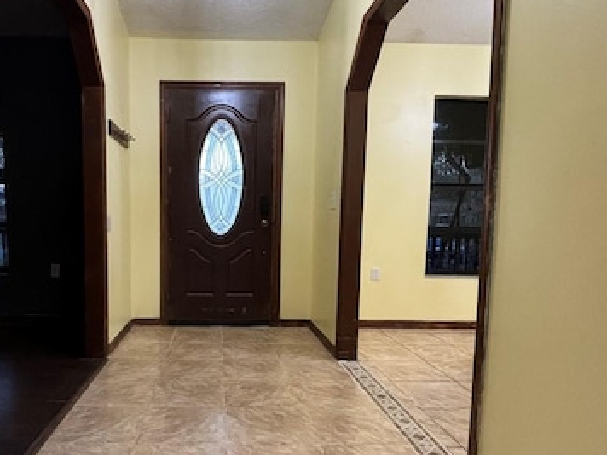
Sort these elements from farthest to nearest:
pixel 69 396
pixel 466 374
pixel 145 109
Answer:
pixel 145 109
pixel 466 374
pixel 69 396

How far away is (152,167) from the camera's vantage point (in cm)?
425

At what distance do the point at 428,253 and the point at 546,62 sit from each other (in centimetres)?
330

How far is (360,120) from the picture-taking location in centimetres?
345

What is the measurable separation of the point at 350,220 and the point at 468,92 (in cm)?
190

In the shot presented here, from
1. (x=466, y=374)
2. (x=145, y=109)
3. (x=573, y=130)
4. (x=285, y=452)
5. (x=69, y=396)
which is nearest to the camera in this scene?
(x=573, y=130)

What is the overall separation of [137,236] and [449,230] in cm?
268

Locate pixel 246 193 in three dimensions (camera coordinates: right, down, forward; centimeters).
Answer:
(-50, -28, 439)

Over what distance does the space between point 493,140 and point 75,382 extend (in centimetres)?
236

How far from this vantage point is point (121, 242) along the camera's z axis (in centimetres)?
381

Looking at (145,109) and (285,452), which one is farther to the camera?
(145,109)

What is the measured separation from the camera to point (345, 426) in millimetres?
2341

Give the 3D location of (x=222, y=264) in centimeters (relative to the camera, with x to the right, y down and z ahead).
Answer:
(-70, 32, 437)

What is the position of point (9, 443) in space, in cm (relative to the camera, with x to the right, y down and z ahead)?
(-121, 89, 194)

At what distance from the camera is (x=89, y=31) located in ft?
9.32

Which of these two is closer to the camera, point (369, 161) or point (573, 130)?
point (573, 130)

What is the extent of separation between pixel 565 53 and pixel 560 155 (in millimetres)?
248

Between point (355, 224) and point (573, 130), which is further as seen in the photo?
point (355, 224)

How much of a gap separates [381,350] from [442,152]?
1.86 meters

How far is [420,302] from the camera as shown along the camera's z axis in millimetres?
4641

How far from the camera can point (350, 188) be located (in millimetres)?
3403

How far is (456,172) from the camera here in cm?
477

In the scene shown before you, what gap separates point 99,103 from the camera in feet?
10.2
